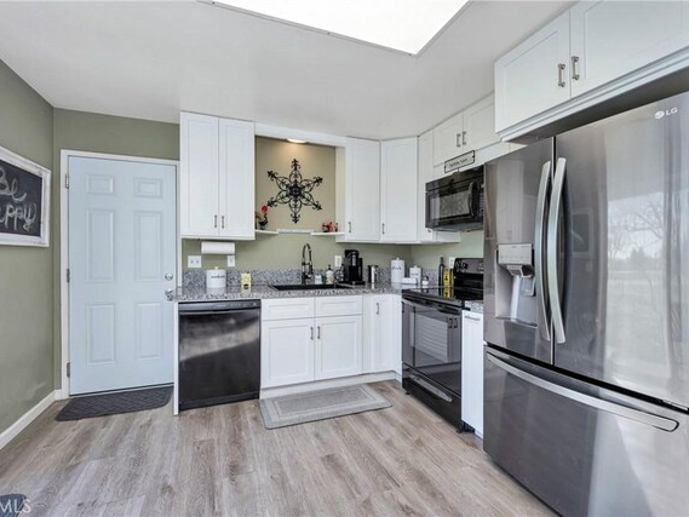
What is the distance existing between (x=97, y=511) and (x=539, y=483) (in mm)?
2093

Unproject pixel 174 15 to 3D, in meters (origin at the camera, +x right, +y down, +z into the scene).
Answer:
(-0.84, -1.21, 1.65)

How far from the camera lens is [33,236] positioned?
2.36 metres

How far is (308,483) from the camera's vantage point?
5.89ft

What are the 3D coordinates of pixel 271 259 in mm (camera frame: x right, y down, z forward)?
(-747, 12, 3420)

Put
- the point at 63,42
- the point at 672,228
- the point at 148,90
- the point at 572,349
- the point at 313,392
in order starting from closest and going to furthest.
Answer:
the point at 672,228
the point at 572,349
the point at 63,42
the point at 148,90
the point at 313,392

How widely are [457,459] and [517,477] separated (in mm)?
360

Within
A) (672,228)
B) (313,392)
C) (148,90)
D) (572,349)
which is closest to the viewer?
(672,228)

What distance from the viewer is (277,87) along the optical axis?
2370 millimetres

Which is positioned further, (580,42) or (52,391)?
(52,391)

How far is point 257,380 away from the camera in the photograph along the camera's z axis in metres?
2.74

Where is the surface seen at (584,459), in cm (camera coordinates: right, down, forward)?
(99, 83, 141)

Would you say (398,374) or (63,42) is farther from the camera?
(398,374)

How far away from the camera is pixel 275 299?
9.10 feet

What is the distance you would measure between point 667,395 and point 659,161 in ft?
2.64

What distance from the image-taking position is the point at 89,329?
9.30 feet

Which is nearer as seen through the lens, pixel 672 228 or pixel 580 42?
pixel 672 228

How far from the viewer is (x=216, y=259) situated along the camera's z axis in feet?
10.5

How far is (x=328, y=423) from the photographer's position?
2.43 metres

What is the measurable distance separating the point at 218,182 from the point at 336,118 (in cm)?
116

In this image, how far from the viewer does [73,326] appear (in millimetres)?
2791

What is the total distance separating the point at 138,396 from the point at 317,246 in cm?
212

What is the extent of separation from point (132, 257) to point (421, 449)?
2.78 meters
